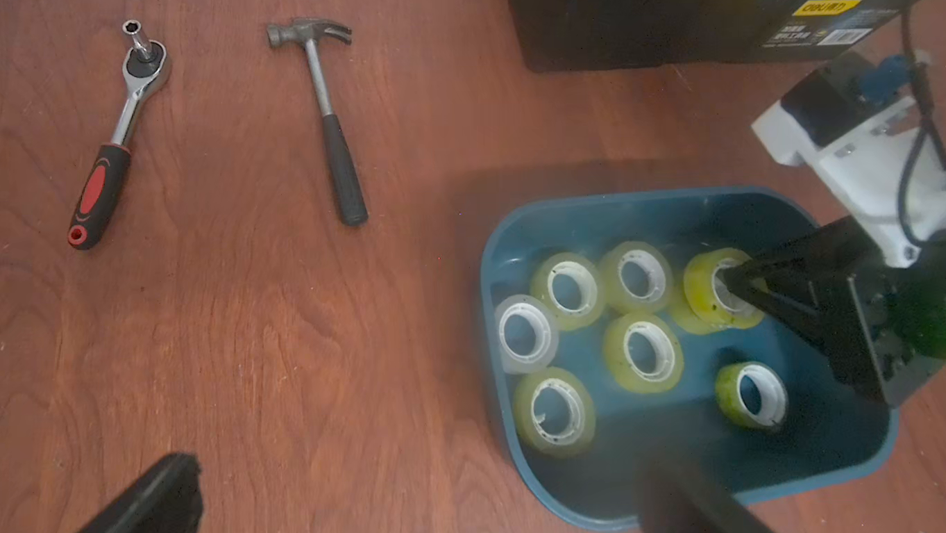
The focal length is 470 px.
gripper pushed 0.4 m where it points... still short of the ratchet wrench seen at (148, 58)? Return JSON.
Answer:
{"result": false}
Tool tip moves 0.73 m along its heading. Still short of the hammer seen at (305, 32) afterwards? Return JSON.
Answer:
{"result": false}
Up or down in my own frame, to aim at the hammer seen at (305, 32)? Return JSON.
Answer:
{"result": "up"}
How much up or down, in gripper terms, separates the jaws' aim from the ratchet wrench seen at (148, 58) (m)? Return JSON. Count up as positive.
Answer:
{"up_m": 0.018}
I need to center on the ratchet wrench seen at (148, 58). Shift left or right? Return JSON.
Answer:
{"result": "left"}
